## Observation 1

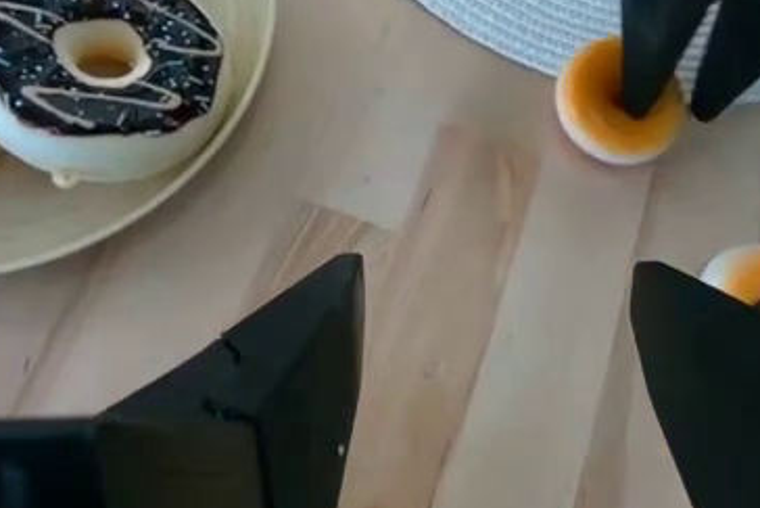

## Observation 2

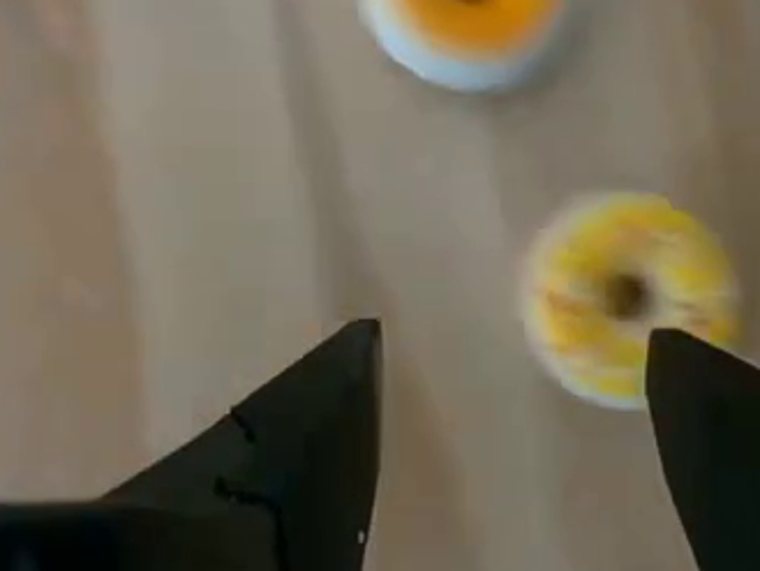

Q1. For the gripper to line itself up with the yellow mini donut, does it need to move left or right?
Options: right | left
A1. right

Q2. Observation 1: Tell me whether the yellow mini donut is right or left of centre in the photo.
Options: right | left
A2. right

